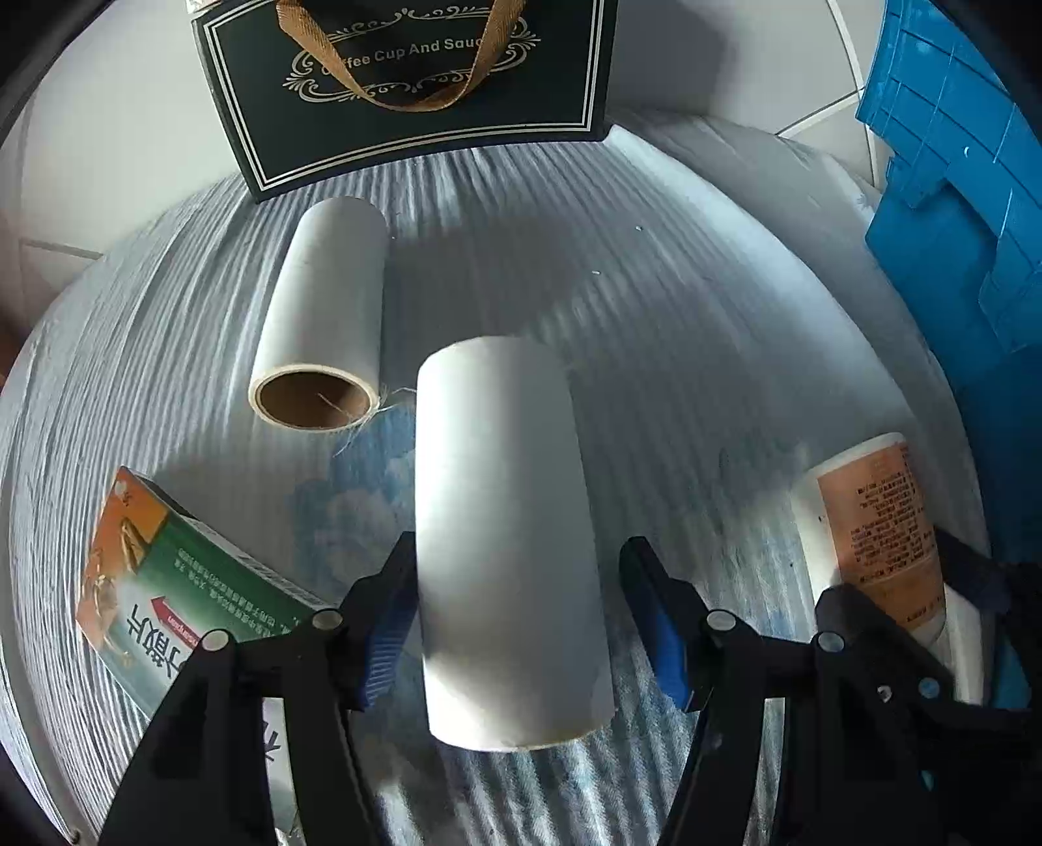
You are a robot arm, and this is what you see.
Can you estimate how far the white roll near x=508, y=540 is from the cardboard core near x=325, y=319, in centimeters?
9.1 centimeters.
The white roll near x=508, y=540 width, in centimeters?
4.4 centimeters.
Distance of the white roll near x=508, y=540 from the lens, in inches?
3.4 inches.
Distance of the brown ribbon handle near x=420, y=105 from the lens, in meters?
0.192 meters.
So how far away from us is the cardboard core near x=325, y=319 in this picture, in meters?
0.116 meters.
